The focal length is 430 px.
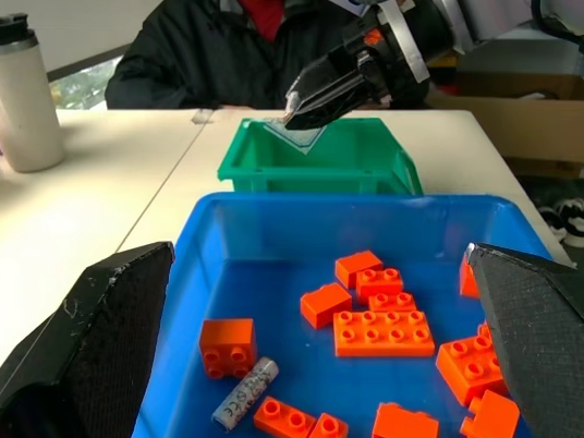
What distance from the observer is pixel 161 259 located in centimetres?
9.1

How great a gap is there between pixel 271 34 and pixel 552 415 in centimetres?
89.6

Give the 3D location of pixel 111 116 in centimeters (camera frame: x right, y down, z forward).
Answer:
(-29.0, -16.5, 68.3)

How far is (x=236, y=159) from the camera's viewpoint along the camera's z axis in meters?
0.35

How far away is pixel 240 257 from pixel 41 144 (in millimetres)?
328

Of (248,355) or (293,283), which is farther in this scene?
(293,283)

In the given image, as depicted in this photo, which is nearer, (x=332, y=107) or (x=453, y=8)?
(x=453, y=8)

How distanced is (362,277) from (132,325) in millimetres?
237

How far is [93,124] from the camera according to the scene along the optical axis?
652 millimetres

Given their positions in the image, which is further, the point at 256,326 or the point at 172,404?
the point at 256,326

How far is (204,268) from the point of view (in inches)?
11.82

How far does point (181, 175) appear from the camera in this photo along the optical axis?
0.50 m

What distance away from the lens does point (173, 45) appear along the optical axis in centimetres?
87.7

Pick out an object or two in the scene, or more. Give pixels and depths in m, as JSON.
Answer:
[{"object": "orange bricks", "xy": [382, 331], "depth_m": 0.269}]

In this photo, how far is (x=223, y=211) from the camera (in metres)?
0.33

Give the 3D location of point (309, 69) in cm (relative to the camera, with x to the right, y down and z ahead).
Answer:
(1.4, -11.7, 33.7)

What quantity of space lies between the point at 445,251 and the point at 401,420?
15.9 centimetres

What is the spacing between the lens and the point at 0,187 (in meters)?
0.48
